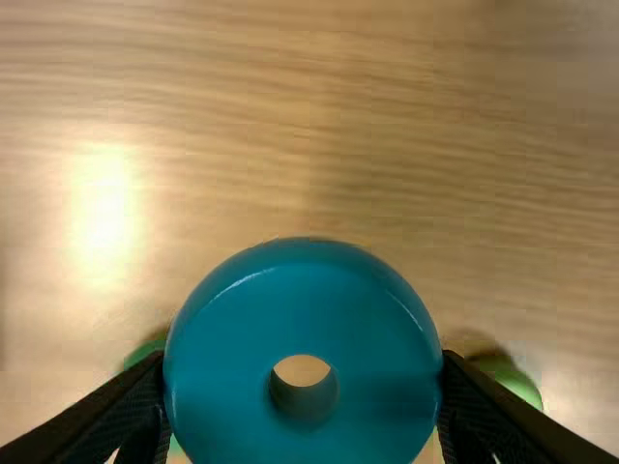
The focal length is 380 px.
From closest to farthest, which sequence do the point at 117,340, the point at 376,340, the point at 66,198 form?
1. the point at 376,340
2. the point at 66,198
3. the point at 117,340

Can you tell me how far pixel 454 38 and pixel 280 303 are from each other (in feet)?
0.417

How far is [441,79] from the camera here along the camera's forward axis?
14.6 cm

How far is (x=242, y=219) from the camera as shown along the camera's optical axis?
16.0cm

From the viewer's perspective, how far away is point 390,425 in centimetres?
7.9

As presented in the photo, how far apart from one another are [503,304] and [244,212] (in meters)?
0.131

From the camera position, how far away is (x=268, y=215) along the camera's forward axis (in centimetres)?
16.0

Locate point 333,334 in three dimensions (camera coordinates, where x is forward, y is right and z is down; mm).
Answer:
(76, 6, 20)

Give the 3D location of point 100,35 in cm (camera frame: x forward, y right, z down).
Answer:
(13.5, -7.4, -7.3)

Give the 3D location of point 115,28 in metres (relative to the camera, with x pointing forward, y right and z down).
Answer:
(0.135, -0.068, -0.075)

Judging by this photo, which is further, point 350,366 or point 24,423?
point 24,423

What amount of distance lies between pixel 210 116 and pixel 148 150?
0.094 ft

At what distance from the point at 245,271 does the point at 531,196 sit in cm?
14.4

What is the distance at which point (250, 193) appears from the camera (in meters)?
0.157

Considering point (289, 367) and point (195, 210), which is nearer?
point (195, 210)

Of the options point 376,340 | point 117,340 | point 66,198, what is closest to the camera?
point 376,340

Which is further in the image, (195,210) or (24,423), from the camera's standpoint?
(24,423)

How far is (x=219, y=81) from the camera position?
14.2 cm

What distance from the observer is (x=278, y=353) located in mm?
76

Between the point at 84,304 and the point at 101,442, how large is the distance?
0.410 feet

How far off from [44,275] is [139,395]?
0.121 m

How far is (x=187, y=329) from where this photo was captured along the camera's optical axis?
0.247ft

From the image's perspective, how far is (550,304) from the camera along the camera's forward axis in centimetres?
18.1
